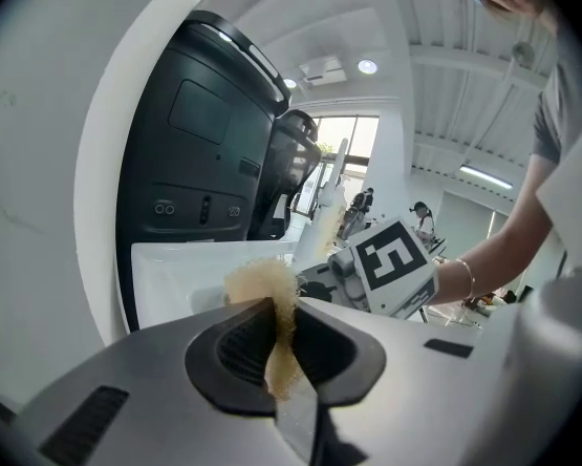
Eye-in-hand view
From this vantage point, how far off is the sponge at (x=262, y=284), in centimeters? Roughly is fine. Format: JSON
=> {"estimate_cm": 10}
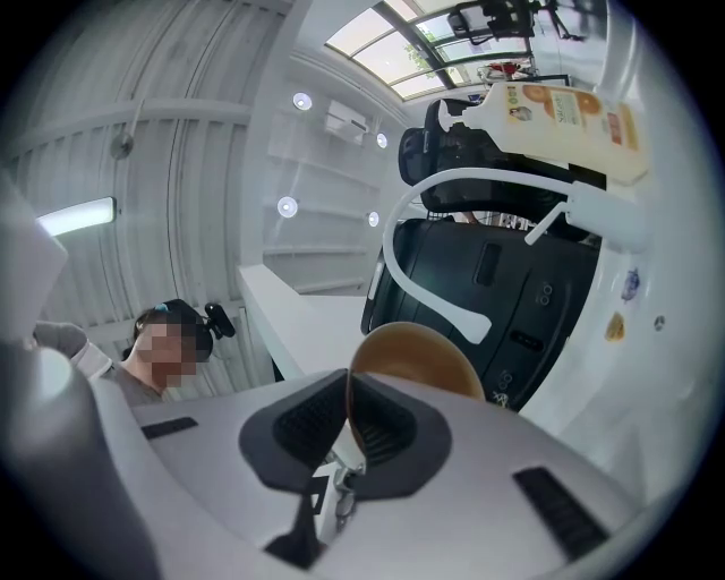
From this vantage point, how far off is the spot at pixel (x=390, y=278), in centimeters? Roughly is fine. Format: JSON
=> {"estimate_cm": 56}
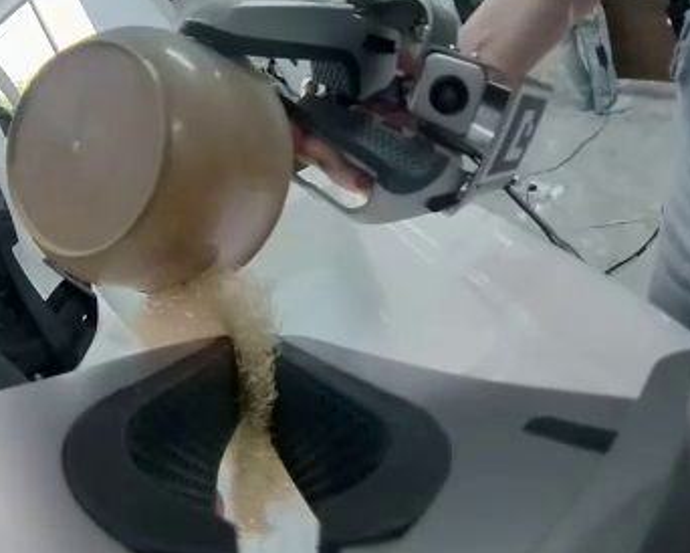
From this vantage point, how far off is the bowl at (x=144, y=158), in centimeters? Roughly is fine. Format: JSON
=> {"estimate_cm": 6}
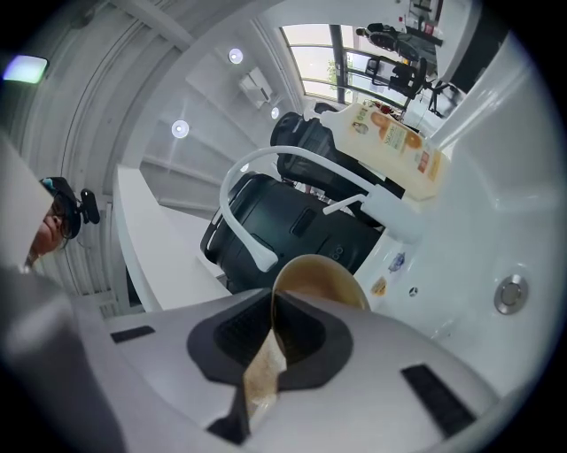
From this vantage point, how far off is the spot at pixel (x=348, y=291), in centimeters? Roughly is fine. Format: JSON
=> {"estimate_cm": 13}
